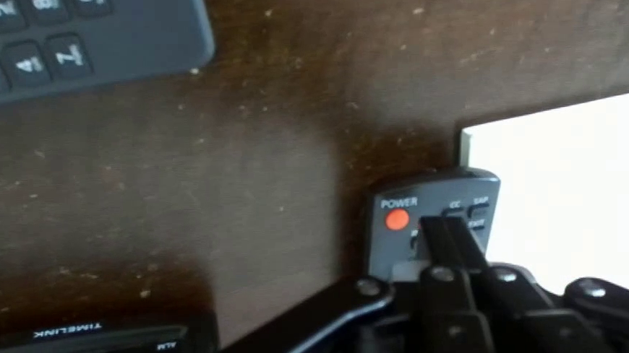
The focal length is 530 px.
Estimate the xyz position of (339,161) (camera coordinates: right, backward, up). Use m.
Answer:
(0.009, -0.195, 0.006)

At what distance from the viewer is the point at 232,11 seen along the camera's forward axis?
16.0 cm

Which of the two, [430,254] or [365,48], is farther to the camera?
[365,48]

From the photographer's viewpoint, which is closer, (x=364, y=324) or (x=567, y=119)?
(x=364, y=324)

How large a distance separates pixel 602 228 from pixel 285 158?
158mm

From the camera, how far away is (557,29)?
0.190 m

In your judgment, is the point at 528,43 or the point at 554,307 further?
the point at 528,43

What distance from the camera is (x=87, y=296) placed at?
19.7 centimetres

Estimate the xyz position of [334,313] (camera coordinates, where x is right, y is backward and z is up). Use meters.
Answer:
(0.004, -0.108, -0.028)

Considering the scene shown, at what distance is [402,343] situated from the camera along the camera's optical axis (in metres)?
0.122

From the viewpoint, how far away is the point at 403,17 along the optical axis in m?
0.174

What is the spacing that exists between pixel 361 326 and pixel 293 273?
106 mm

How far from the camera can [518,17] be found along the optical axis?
184 millimetres

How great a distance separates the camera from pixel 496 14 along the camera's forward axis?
18.1 centimetres

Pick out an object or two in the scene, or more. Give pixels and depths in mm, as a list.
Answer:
- red power button [397,220]: 183 mm
- book [600,182]: 228 mm
- remote [424,196]: 181 mm

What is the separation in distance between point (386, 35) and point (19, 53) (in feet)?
0.346

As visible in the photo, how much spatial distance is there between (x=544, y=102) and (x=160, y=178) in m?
0.147

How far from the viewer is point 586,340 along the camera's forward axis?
0.092m
